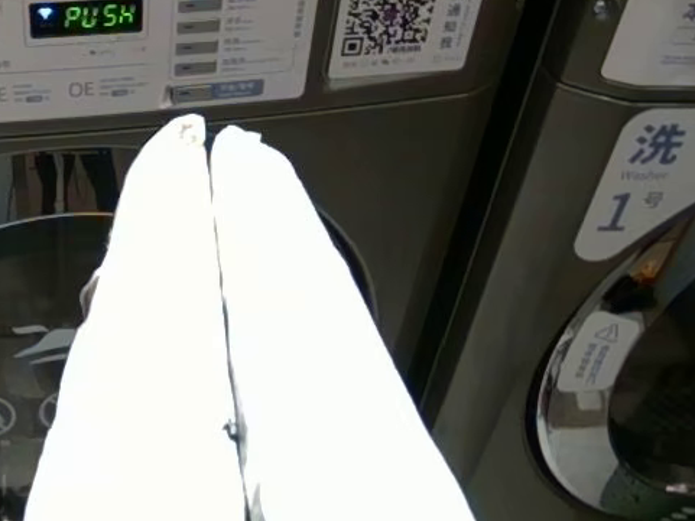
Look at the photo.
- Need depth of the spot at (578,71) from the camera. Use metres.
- ~0.739 m.
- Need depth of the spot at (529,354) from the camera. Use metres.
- ~0.927 m.
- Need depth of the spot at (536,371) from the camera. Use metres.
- ~0.947 m.
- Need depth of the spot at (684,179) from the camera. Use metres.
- ~0.808 m.
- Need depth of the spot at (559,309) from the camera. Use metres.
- ~0.890 m.
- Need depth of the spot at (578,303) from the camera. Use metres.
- ~0.888 m.
